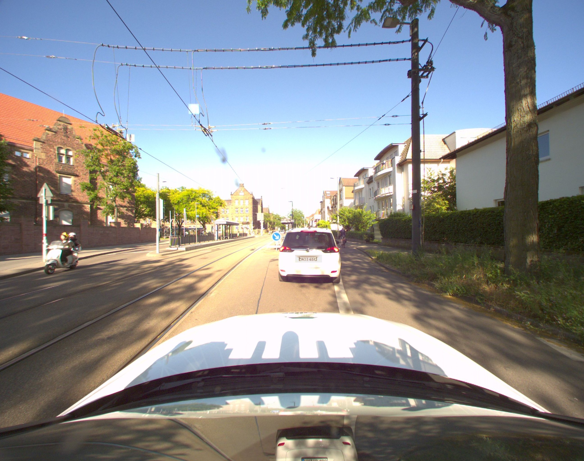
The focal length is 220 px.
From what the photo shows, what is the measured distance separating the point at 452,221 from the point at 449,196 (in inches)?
367

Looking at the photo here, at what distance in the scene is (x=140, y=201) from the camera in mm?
54179

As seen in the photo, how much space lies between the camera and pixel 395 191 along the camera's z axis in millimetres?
24979

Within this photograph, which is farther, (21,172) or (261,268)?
(21,172)

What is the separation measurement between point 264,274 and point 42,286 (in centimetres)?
660

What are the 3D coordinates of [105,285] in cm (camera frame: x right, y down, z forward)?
(-584, 170, 669)

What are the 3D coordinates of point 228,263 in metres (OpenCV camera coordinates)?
(-3.25, 1.64, 10.51)

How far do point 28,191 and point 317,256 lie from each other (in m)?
41.7

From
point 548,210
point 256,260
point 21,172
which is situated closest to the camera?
point 548,210

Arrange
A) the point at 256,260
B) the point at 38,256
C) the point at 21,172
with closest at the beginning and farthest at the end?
the point at 256,260 → the point at 38,256 → the point at 21,172

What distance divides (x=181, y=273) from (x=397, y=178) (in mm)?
23876

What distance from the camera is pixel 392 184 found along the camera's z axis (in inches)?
1008

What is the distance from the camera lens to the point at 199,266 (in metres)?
9.83

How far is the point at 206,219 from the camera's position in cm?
5442

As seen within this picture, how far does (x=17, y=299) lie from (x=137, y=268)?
420cm

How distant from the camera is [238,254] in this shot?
14302 millimetres

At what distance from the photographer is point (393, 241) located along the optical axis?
17.0 m

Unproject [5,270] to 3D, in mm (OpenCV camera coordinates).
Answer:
(-11743, 1664, 8832)

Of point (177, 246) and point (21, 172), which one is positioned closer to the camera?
point (177, 246)

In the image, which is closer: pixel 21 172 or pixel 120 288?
pixel 120 288

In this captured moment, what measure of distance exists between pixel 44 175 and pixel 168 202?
24.1m

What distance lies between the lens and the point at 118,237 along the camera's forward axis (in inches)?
988

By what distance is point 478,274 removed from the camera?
5001 millimetres
